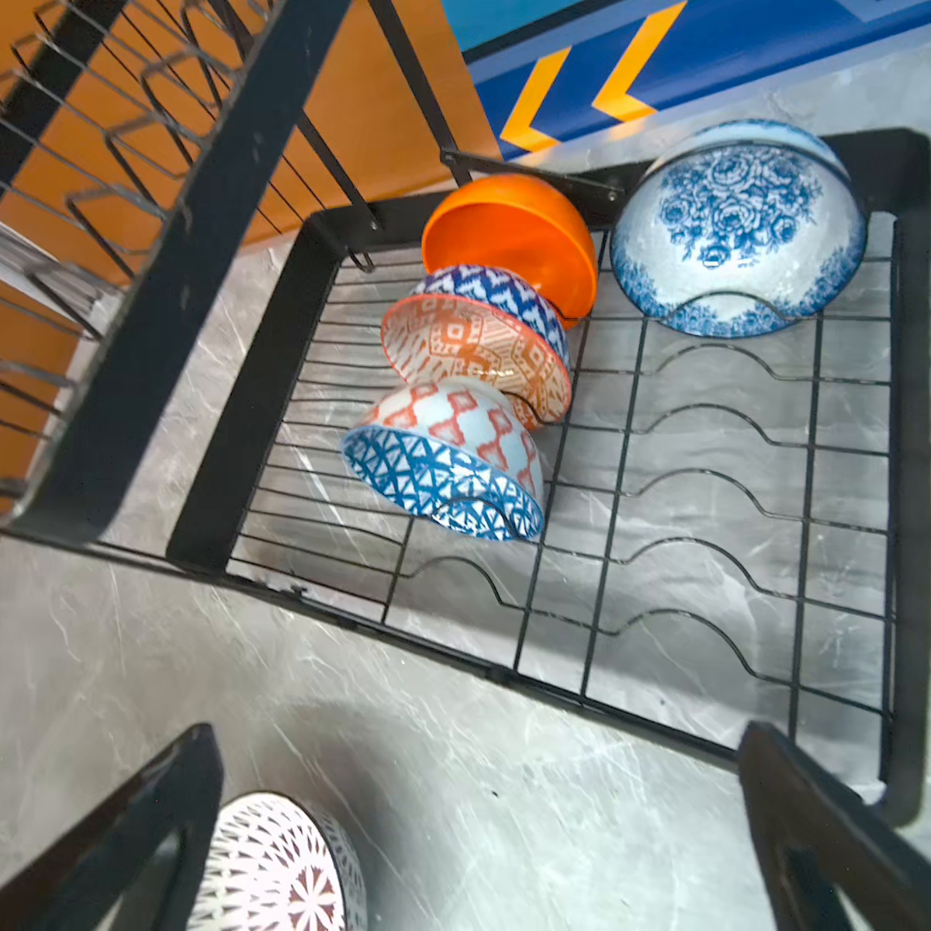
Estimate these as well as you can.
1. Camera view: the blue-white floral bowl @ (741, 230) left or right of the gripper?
Right!
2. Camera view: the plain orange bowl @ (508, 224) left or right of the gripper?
Right!
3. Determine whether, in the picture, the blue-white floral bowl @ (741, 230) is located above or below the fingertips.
In the picture, the blue-white floral bowl @ (741, 230) is above the fingertips.
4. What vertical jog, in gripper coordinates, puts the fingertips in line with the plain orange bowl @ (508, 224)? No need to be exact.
You'd move 6 centimetres up.
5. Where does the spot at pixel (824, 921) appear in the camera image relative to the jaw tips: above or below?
In the camera image, the spot at pixel (824, 921) is below the jaw tips.
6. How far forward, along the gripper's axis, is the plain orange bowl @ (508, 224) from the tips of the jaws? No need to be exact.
It's 29 centimetres.
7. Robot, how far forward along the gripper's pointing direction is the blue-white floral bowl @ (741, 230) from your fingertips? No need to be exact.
27 centimetres or so.
